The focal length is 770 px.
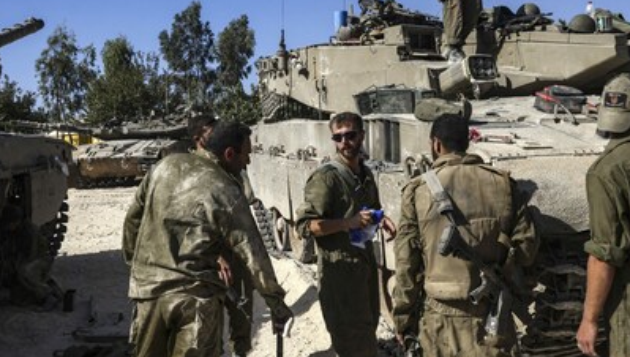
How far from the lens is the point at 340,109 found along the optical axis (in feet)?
26.5

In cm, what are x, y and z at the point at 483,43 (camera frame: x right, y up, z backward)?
(168, 134, -756)

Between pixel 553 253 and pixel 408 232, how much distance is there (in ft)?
3.69

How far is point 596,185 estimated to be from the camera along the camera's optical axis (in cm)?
319

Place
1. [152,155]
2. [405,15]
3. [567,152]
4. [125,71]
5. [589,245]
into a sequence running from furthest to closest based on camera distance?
[125,71]
[152,155]
[405,15]
[567,152]
[589,245]

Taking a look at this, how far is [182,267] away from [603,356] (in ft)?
10.6

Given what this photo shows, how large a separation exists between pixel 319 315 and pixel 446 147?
12.4 ft

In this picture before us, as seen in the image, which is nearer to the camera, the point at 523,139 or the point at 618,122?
the point at 618,122

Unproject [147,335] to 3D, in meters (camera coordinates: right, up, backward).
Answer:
(-0.81, -0.76, -3.79)

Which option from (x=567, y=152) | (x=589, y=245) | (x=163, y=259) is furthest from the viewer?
(x=567, y=152)

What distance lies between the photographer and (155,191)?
391cm

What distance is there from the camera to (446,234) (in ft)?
11.0

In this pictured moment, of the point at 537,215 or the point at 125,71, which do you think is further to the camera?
the point at 125,71

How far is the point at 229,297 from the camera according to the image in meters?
4.04

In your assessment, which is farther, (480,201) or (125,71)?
(125,71)

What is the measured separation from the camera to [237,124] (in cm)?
416

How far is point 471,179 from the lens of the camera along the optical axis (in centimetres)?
351

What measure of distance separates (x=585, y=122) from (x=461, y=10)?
1.94 m

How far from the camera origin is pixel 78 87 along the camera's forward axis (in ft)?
174

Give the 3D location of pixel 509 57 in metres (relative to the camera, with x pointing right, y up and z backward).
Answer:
(1.90, 1.18, -7.44)

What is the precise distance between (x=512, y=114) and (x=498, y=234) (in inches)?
105

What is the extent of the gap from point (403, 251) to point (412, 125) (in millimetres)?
1637

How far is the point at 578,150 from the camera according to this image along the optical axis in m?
4.78
